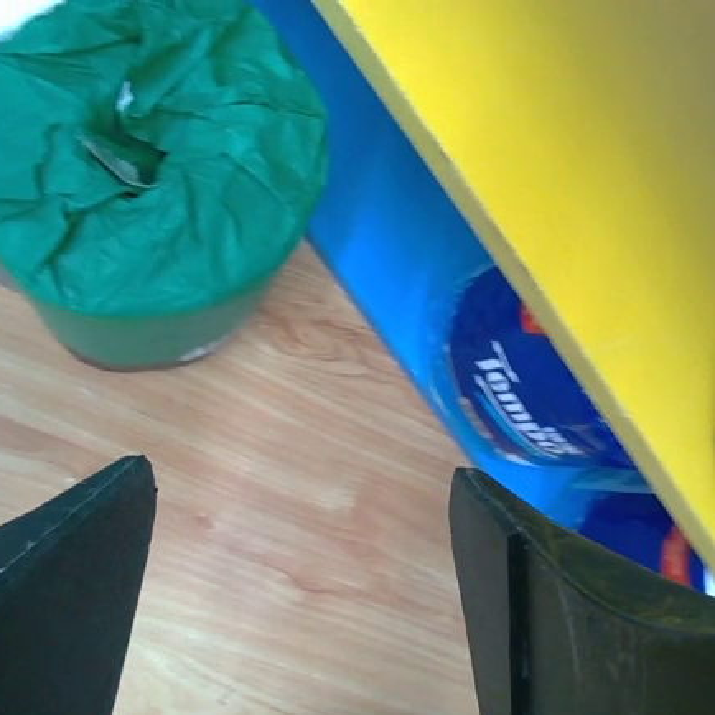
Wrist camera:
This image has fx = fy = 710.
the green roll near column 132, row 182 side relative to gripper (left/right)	Left.
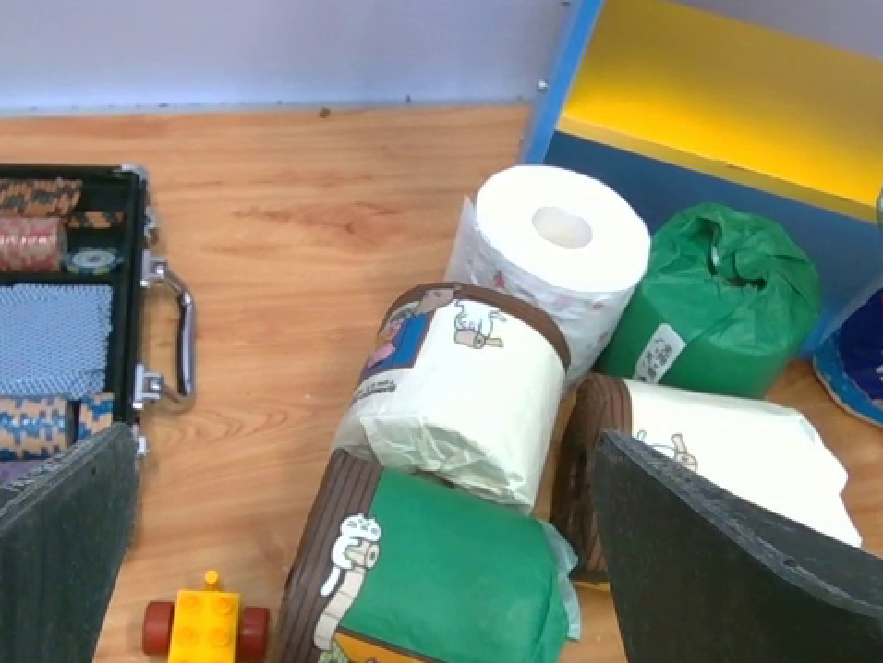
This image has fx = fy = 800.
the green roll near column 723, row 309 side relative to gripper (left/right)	Right.
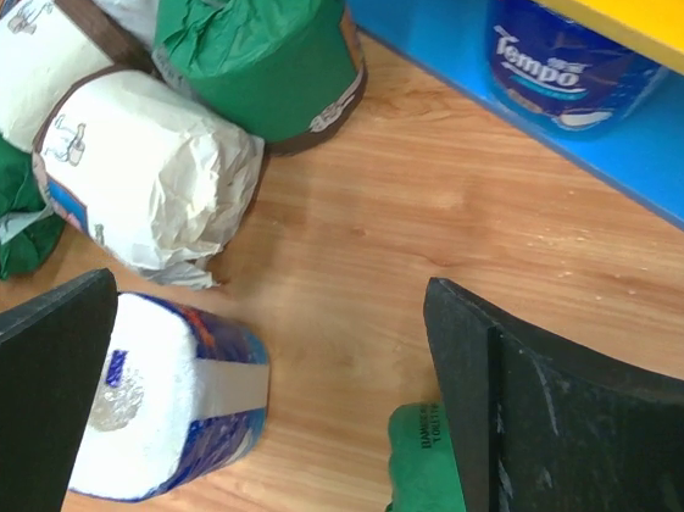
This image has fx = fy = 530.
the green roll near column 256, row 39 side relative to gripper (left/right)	Left.
